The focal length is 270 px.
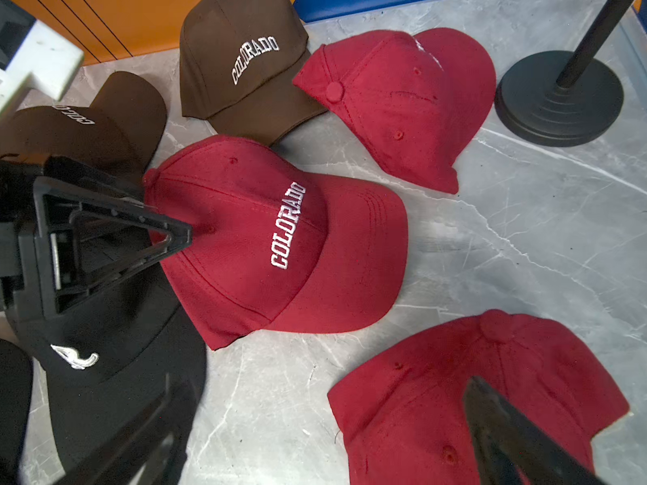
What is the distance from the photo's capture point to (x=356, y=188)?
0.285 meters

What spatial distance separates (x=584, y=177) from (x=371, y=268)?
230 mm

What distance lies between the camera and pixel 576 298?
0.758 feet

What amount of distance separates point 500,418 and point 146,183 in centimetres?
26.0

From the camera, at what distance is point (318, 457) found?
9.14 inches

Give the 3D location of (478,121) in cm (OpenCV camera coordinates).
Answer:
(17.6, -12.7, 30.1)

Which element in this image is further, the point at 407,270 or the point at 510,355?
the point at 407,270

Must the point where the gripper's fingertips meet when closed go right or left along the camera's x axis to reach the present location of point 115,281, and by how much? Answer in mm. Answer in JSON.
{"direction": "left", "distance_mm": 125}

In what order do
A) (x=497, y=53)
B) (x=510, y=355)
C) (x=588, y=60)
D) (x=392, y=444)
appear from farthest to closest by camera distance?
(x=497, y=53)
(x=588, y=60)
(x=392, y=444)
(x=510, y=355)

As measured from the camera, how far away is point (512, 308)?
0.781ft

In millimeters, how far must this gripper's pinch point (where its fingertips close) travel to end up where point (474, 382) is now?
48

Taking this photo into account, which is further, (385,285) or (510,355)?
(385,285)

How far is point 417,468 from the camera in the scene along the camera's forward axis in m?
0.151

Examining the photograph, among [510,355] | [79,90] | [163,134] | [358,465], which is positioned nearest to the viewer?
[510,355]

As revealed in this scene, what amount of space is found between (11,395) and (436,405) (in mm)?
425

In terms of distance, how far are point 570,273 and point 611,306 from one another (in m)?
0.035

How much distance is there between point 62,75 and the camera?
5.83 inches

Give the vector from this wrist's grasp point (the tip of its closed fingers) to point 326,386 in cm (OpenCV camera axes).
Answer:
(0.1, 7.3, 15.2)

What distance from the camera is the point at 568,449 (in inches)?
4.83

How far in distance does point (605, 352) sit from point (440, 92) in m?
0.238

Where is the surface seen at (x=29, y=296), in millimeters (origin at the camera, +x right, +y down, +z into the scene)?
(-142, 25, 135)

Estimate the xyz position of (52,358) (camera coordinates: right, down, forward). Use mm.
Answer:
(-241, 96, 248)

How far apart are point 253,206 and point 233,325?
0.111m

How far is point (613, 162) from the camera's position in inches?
10.30

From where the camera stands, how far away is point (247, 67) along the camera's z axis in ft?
1.096

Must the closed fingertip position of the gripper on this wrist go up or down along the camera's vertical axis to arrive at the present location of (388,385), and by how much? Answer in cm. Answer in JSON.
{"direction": "down", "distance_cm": 4.3}

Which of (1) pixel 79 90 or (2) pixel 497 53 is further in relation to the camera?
(1) pixel 79 90
